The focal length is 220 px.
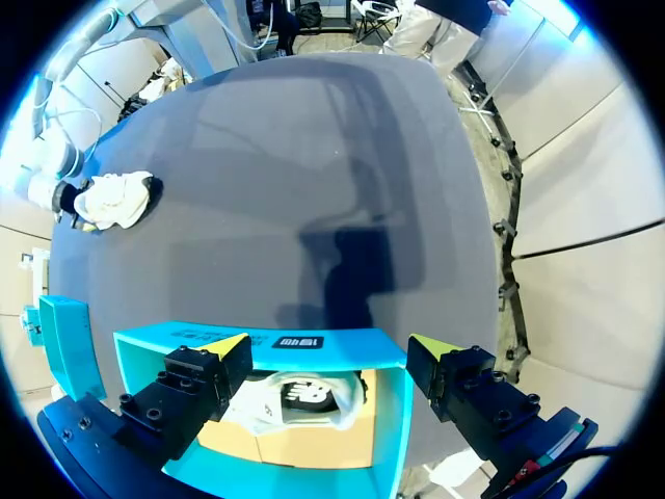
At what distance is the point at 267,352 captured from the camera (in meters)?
0.20

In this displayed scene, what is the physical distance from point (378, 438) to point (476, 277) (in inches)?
12.43

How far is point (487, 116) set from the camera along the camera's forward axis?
1251mm

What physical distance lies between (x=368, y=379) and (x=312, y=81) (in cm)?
58.8

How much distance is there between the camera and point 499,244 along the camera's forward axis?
3.588ft

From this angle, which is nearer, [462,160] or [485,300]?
[485,300]

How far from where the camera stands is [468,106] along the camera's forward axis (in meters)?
1.26

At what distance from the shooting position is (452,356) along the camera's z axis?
0.227 feet

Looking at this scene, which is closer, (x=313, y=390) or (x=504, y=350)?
(x=313, y=390)

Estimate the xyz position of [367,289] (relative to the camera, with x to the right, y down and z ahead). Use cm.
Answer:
(5.4, 5.1, 31.7)

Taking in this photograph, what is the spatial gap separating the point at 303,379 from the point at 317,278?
14.9 centimetres

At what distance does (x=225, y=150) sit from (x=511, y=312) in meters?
1.64

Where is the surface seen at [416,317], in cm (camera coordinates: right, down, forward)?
(13.1, 9.7, 31.0)

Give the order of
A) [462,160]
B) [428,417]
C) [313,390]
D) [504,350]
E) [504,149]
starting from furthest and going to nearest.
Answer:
[504,149]
[504,350]
[462,160]
[428,417]
[313,390]

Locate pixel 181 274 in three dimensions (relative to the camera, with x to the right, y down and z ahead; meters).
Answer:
(-0.264, 0.036, 0.323)

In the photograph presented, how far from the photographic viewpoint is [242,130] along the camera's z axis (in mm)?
359

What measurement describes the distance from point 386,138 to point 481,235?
24.6 centimetres

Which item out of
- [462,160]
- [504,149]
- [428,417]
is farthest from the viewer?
[504,149]

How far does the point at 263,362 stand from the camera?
0.566 ft

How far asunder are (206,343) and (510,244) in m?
1.57

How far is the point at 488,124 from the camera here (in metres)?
1.24

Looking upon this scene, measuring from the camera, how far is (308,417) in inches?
8.29

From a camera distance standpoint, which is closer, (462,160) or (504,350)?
(462,160)
